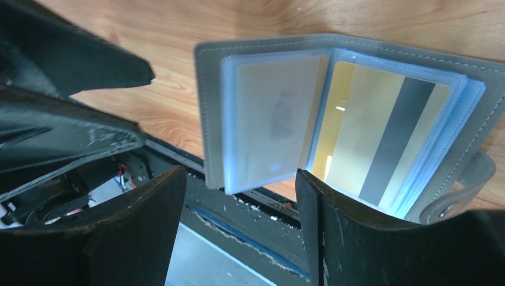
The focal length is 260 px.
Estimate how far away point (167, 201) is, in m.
0.12
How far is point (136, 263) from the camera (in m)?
0.09
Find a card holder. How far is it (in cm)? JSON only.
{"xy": [458, 86], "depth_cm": 11.1}
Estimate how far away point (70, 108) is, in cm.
9.9
